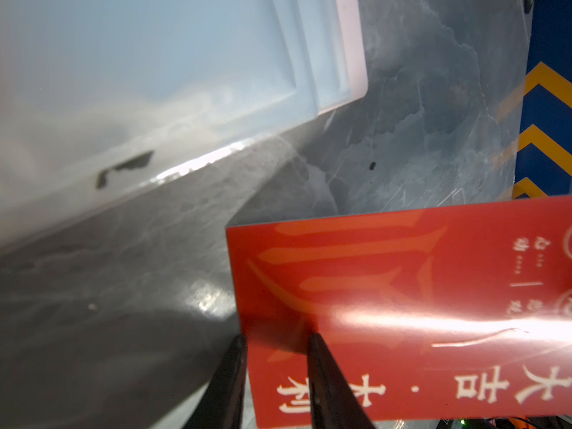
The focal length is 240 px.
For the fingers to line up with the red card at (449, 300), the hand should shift 6.5 centimetres right.
